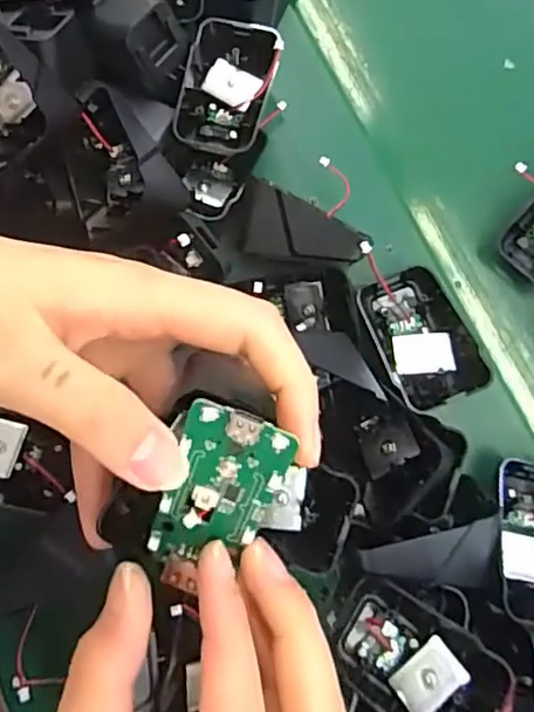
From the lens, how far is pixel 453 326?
332mm

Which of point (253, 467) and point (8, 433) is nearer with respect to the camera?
point (253, 467)

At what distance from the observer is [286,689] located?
198 mm

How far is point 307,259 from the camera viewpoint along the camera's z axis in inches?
12.59

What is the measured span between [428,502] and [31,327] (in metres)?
0.198

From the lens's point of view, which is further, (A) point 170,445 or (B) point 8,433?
(B) point 8,433

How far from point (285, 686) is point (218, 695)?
0.063ft

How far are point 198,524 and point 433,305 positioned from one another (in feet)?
0.591

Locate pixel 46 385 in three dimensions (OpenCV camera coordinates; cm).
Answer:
(-6.0, 0.7, 17.9)

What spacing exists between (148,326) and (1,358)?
4.2 centimetres

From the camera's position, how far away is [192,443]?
197 millimetres

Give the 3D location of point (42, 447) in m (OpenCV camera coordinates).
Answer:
(-0.115, 0.044, 0.345)

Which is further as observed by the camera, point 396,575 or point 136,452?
point 396,575

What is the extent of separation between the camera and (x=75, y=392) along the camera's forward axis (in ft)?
0.591

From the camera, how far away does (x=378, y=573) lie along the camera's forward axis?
0.312 meters

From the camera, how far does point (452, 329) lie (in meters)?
0.333

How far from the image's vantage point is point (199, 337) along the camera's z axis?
19.7cm

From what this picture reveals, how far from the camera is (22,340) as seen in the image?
0.182m

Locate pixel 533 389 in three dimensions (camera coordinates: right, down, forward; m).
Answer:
(0.149, 0.016, 0.381)

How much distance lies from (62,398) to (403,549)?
0.609 feet

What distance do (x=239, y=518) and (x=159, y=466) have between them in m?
0.032
